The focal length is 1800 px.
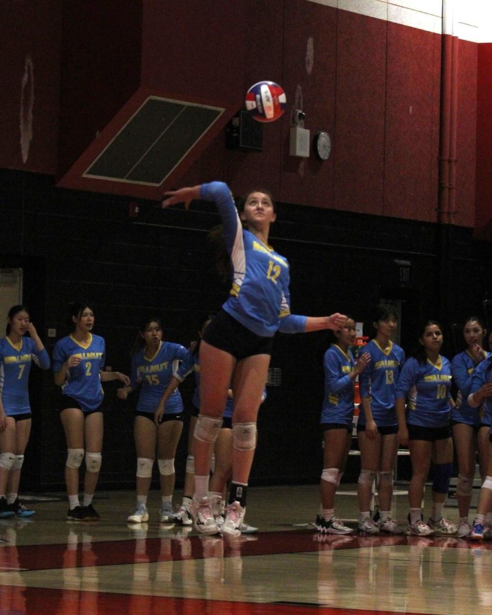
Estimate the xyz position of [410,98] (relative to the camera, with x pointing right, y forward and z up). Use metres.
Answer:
(2.37, 25.91, 3.02)

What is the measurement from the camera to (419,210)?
85.9 ft

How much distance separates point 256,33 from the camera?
22897 millimetres

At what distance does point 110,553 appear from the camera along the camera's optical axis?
38.4 feet

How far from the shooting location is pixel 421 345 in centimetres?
1568

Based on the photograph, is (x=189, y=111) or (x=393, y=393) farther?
(x=189, y=111)

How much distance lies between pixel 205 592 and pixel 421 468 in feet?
22.3

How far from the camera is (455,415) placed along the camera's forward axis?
1550 cm

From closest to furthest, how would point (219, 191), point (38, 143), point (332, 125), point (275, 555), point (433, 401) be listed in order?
1. point (219, 191)
2. point (275, 555)
3. point (433, 401)
4. point (38, 143)
5. point (332, 125)

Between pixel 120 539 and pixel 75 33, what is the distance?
329 inches

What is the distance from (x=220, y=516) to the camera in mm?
12711

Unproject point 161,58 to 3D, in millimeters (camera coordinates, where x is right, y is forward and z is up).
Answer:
(-908, 19433, 2689)

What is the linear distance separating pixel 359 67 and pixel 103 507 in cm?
903

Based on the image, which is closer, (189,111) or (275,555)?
(275,555)

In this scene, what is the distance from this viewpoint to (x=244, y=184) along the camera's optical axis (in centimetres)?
2281

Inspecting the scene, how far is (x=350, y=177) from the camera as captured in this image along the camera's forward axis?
81.4ft

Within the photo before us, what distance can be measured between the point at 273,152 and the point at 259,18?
1747 mm

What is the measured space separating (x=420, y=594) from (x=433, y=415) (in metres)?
6.30

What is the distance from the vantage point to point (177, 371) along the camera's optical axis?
52.9ft

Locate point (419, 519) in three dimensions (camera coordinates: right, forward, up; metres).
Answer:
(1.46, 15.19, -1.79)

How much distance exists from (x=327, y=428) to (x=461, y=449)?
1.17 metres

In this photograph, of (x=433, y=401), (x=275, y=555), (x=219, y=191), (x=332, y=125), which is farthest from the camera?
(x=332, y=125)

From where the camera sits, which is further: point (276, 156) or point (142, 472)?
point (276, 156)
